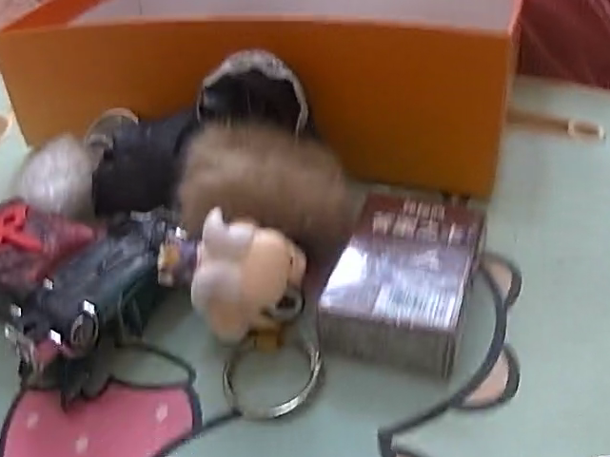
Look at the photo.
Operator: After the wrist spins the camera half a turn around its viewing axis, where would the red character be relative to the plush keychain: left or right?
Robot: Right
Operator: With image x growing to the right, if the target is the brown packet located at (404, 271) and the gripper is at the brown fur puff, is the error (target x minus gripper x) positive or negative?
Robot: Positive
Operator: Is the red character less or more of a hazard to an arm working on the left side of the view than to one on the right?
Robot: More
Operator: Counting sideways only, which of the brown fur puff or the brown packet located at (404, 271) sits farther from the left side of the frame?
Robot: The brown packet
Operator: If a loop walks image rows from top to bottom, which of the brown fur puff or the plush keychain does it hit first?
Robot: The brown fur puff
